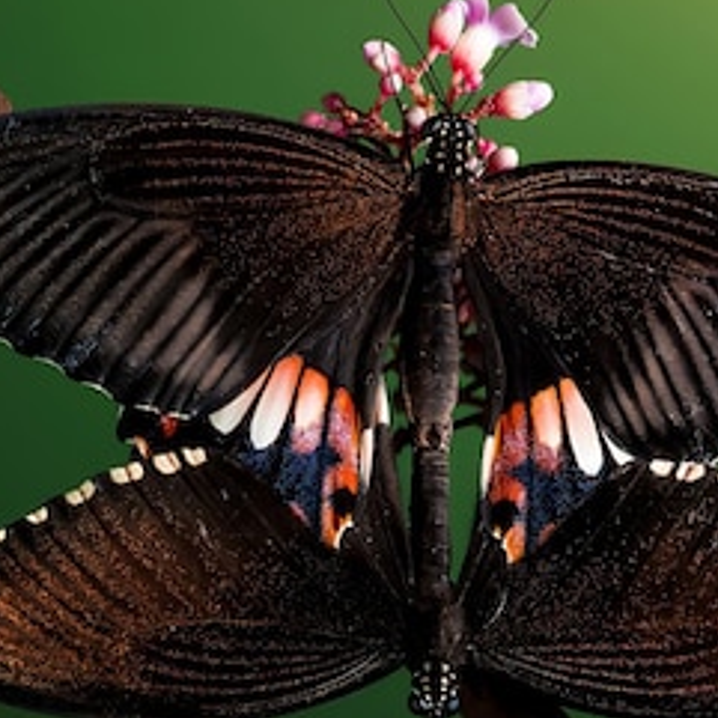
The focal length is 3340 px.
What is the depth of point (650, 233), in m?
0.27
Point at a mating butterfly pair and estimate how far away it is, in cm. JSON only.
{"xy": [314, 376], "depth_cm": 26.5}
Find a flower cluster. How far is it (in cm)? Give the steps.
Position in the image: (457, 93)
Edge pixels: (320, 129), (537, 37)
Size in the image = sqrt((537 - 320)^2 + (129 - 37)^2) = 236 px
True size: about 2.0 cm
Distance = focal length * true size / size in the image = 3340 * 2.0 / 236 = 28.3 cm
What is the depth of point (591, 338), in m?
0.27
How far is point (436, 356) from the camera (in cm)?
26.6
